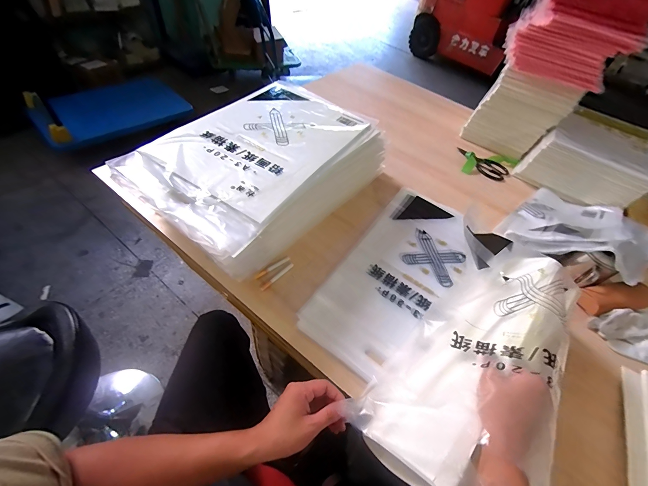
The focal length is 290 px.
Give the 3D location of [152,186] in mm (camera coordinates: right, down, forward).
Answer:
(-285, -94, 475)

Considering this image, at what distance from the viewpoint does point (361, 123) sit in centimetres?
68.7

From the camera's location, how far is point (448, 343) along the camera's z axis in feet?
1.369

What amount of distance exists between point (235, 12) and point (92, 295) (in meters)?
2.234

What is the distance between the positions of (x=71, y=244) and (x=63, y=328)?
1.039 m

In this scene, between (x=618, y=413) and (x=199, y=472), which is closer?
(x=199, y=472)

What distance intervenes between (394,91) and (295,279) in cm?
87.3

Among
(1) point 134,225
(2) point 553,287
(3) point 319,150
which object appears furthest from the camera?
(1) point 134,225

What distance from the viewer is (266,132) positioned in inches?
23.90

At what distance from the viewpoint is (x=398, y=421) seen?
1.087ft

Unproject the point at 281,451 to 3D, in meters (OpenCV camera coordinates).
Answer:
(-0.052, 0.258, 0.354)

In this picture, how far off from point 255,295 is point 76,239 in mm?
1402

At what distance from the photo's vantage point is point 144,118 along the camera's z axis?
1.718m

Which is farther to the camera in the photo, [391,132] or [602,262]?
[391,132]

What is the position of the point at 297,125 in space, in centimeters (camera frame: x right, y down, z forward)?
(-5.9, -26.5, 64.1)

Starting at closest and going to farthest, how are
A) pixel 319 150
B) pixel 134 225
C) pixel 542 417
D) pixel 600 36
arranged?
pixel 542 417 → pixel 319 150 → pixel 600 36 → pixel 134 225

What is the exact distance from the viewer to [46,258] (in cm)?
135.8

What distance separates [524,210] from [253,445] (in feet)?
2.696

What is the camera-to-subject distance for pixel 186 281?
1.354 m

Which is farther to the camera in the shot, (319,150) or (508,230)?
(508,230)

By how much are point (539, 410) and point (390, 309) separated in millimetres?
275

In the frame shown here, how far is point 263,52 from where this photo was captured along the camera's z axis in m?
2.350

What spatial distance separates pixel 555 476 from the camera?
1.418ft
